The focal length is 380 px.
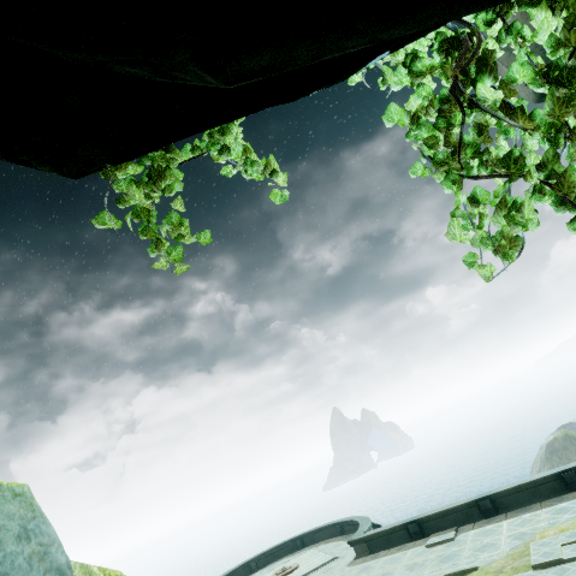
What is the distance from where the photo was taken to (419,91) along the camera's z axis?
284cm

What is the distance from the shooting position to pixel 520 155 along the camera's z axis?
2.50 m

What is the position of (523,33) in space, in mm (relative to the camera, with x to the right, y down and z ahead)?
(1535, -1665, 2600)

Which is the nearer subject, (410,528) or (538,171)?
(538,171)

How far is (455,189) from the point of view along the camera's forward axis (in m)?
2.67

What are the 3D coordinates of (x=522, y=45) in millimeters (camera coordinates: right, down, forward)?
(1533, -1593, 2608)

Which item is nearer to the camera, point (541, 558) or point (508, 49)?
point (541, 558)

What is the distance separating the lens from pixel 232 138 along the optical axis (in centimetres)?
294

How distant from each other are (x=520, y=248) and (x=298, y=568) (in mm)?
26699

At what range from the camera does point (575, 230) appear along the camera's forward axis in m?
2.29

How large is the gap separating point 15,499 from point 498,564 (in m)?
14.0

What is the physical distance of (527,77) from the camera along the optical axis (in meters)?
2.54

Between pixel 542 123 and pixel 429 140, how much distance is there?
26.8 inches

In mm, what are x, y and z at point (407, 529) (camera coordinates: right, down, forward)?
(5952, 12155, 19294)

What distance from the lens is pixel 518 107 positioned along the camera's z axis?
8.11ft

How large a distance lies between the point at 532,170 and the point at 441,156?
0.55 meters

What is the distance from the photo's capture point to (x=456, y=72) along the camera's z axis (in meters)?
2.57

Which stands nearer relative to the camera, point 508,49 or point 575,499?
point 575,499

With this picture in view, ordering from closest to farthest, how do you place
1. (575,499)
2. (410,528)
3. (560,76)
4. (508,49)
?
1. (560,76)
2. (575,499)
3. (508,49)
4. (410,528)

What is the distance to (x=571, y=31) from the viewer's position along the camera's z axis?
98.7 inches

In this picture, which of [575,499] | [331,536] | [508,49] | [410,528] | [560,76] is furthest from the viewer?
[331,536]

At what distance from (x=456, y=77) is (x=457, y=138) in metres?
0.38

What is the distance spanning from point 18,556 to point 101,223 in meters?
1.99
